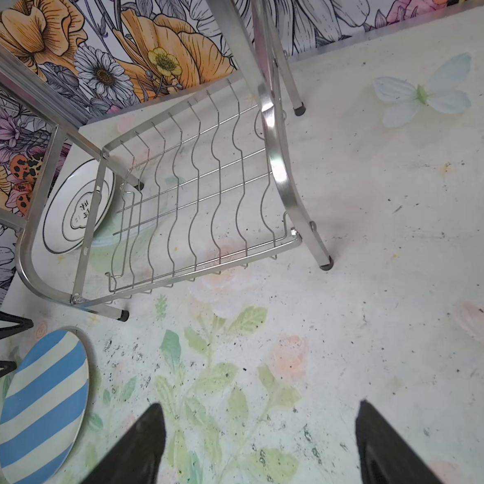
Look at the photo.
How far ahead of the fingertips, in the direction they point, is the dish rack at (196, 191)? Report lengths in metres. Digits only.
0.380
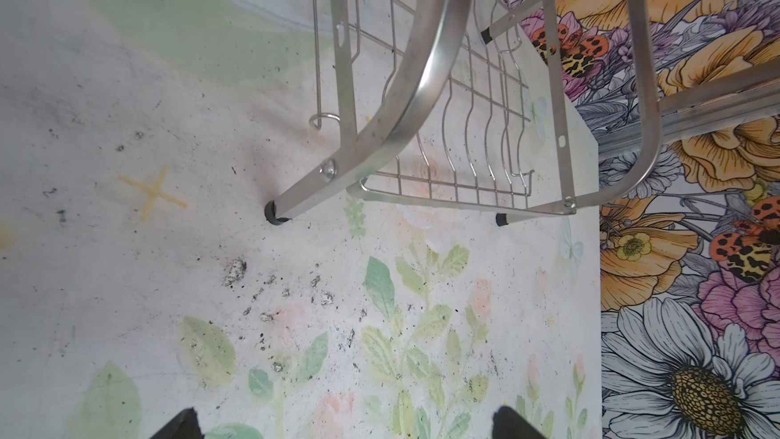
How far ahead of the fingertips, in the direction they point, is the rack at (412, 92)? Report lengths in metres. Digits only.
0.044
